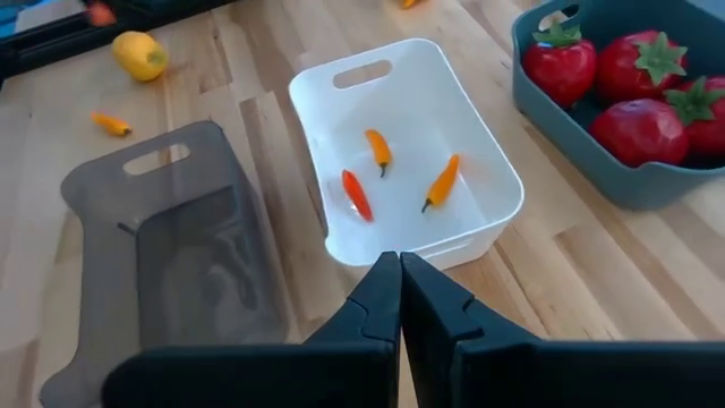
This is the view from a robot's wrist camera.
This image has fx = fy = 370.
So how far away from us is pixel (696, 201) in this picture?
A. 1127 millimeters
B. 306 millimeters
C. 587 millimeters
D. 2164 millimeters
B.
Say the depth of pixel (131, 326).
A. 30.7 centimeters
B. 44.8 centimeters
A.
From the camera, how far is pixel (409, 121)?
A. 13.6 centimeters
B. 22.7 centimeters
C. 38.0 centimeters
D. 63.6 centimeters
C.
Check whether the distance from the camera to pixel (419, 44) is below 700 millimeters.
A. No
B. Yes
B.
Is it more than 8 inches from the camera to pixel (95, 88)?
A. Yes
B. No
A.
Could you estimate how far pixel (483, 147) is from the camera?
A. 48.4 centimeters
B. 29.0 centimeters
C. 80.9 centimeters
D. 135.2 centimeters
B.
